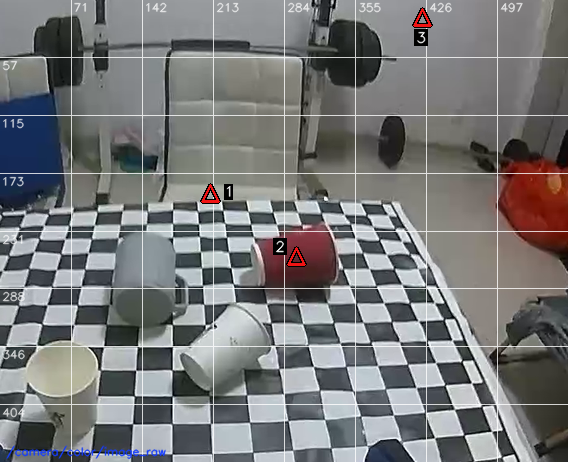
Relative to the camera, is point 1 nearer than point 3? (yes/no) yes
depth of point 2 74.1cm
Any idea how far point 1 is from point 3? 194.0cm
